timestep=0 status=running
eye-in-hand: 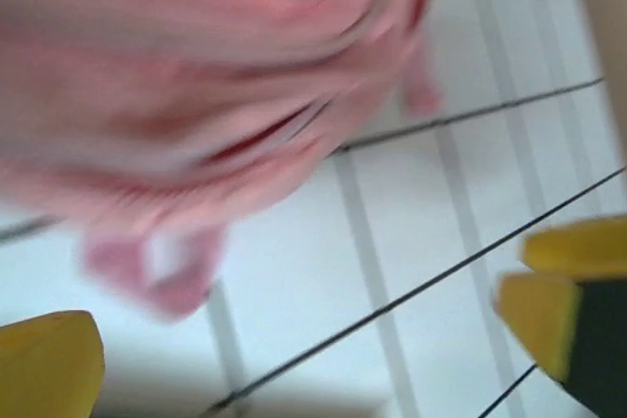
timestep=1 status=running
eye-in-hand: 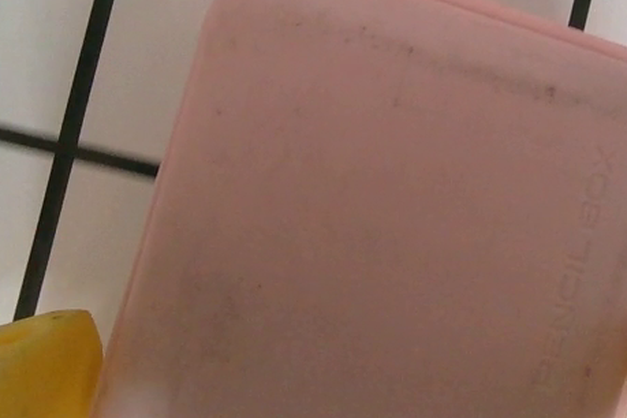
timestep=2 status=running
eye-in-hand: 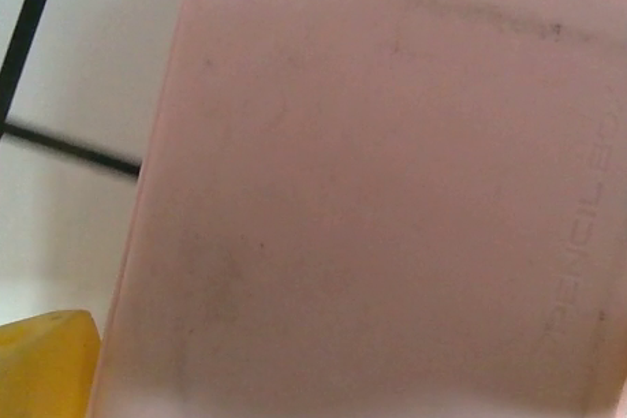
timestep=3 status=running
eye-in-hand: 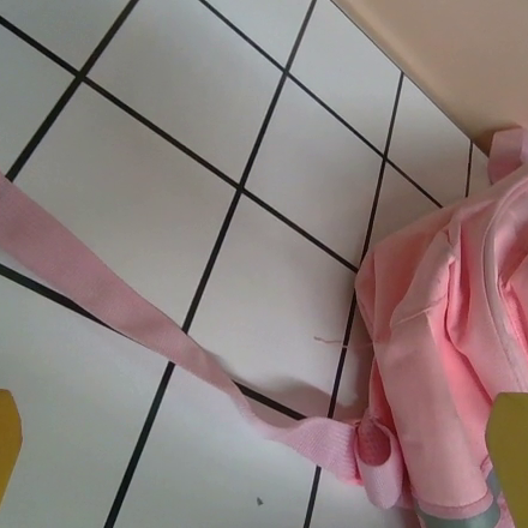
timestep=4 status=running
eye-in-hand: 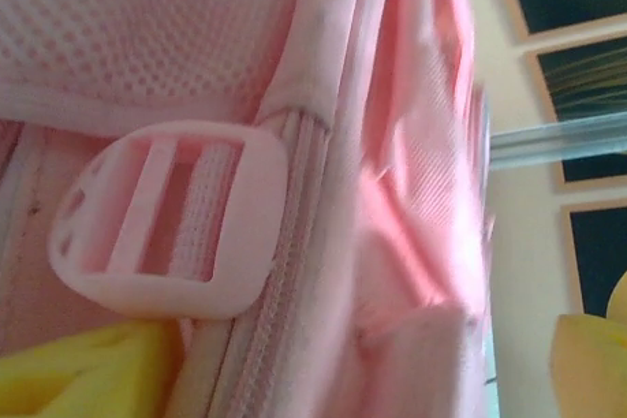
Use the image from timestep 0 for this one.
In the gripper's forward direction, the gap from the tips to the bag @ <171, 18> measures 124 mm.
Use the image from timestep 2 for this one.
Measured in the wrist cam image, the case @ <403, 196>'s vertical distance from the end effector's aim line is 27 mm up.
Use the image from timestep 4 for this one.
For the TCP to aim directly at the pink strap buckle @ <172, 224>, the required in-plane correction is 31 mm left and 23 mm up.
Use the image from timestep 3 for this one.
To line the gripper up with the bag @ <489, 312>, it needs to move 107 mm right.
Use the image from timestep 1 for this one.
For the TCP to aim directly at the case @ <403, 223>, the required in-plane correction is 6 mm right and 21 mm up.
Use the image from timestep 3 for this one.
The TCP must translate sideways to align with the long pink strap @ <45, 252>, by 87 mm left.
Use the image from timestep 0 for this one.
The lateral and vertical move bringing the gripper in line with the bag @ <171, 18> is 70 mm left and 27 mm up.
